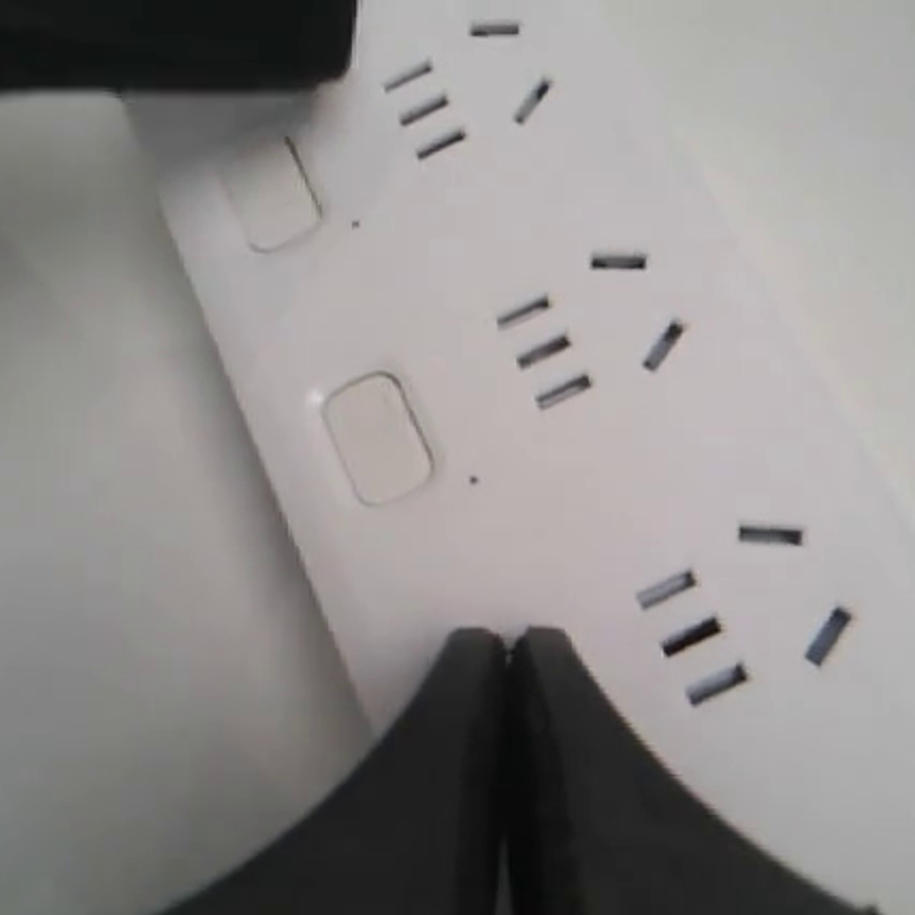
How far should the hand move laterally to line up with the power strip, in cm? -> 0.4 cm to the right
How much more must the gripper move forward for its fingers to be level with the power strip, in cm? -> 3.5 cm
